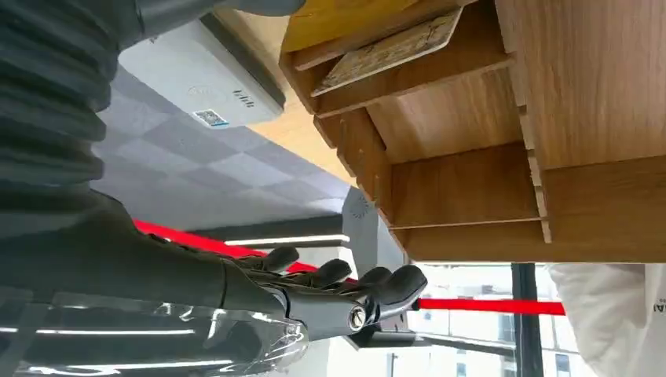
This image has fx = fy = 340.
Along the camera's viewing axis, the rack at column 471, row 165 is 22.8 cm out.
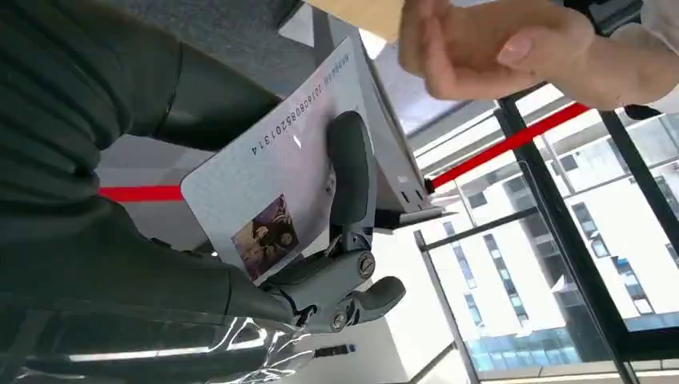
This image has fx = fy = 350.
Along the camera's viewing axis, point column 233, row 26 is 148.5 cm out.
